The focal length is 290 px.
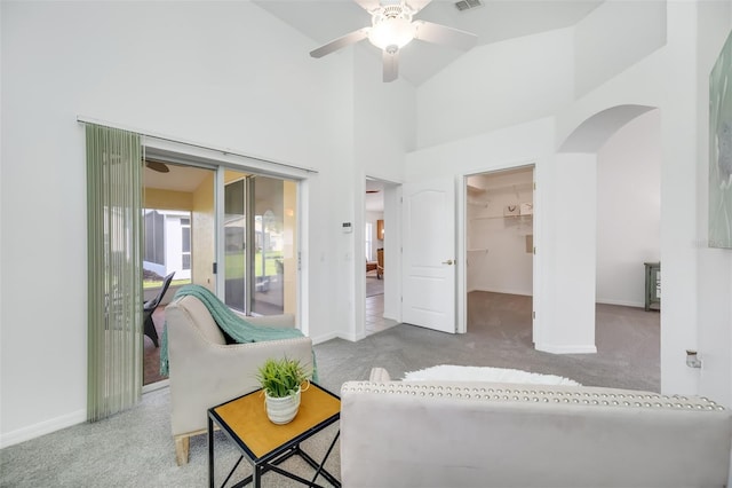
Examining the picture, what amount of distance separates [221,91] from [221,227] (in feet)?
4.20

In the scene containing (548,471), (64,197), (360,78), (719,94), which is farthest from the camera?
(360,78)

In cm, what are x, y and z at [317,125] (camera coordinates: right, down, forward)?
(-59, -144, 354)

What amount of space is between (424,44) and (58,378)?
490 centimetres

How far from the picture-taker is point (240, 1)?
2.86 metres

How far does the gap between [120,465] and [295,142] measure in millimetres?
2985

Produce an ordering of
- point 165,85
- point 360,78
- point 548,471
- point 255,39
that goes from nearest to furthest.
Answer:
1. point 548,471
2. point 165,85
3. point 255,39
4. point 360,78

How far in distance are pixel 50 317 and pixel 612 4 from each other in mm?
5390

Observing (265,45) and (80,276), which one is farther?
(265,45)

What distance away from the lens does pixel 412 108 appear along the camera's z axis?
4.67 metres

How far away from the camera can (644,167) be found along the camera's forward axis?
5027mm

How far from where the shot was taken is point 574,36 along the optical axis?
3318mm

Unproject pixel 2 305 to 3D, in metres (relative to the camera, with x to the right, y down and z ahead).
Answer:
(-2.21, 0.37, 1.77)

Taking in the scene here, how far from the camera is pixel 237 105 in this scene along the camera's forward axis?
112 inches

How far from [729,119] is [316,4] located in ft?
10.9

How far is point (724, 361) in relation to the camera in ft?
4.98

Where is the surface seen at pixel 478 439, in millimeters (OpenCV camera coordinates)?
(288, 498, 743)

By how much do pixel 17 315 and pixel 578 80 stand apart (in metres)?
5.32

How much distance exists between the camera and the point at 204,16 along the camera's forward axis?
8.56ft

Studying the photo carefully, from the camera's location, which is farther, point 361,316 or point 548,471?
point 361,316

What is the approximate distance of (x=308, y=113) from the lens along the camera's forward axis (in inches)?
136

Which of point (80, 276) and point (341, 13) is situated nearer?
point (80, 276)

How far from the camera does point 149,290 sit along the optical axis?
8.52 ft
